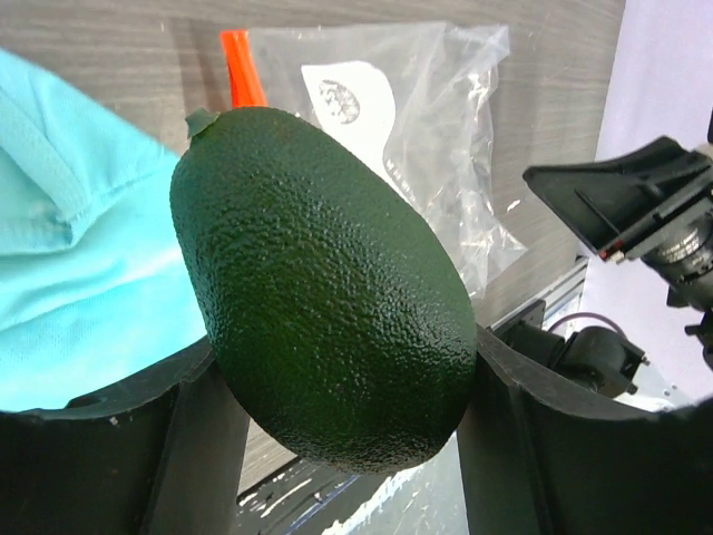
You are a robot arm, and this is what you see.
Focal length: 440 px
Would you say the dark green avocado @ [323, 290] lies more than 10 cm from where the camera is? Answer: No.
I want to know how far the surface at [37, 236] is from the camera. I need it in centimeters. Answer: 16.7 cm or so.
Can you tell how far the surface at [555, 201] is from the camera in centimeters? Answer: That's 35.2 cm.
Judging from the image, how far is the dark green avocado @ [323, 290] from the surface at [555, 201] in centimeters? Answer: roughly 32.2 cm
